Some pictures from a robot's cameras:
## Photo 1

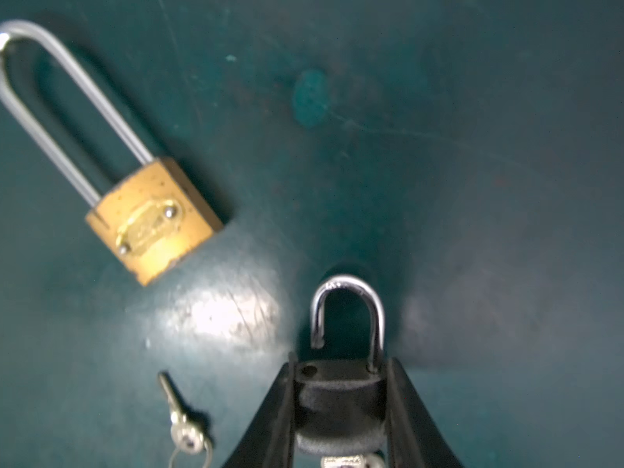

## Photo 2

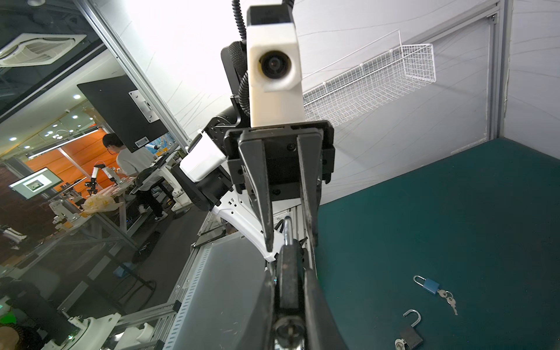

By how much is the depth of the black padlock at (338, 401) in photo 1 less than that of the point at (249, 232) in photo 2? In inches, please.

15.6 inches

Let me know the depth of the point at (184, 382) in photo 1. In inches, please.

~4.5 inches

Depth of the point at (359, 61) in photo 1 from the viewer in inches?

~3.1 inches

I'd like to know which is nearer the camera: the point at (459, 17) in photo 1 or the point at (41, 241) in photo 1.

the point at (459, 17) in photo 1

